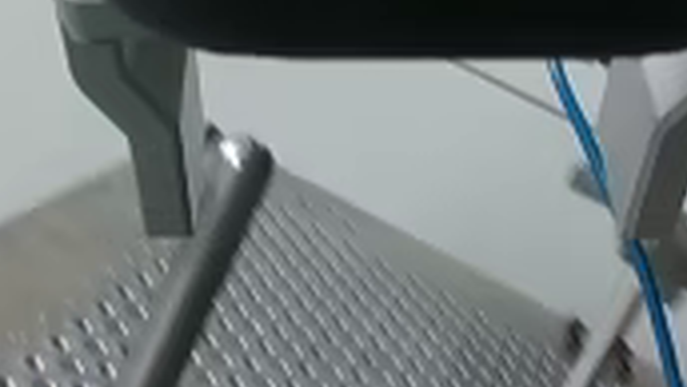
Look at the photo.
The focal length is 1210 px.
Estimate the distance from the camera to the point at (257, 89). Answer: 1.21 m
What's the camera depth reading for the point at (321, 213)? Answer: 0.70 m
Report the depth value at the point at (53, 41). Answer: 1.24 m
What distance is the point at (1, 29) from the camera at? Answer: 1.25 m
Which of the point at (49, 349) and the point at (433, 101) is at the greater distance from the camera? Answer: the point at (433, 101)
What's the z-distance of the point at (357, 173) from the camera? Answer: 1.20 m
